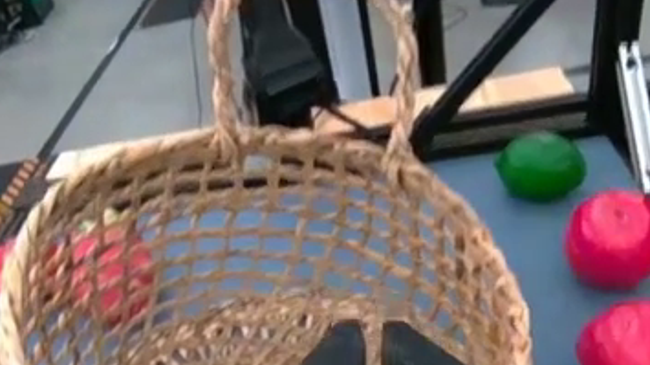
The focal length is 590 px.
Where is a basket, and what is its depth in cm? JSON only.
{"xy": [299, 230], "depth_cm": 46.7}
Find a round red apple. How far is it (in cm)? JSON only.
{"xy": [639, 354], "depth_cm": 38.8}
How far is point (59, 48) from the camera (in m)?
4.137
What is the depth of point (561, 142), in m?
0.595
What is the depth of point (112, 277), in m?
0.438
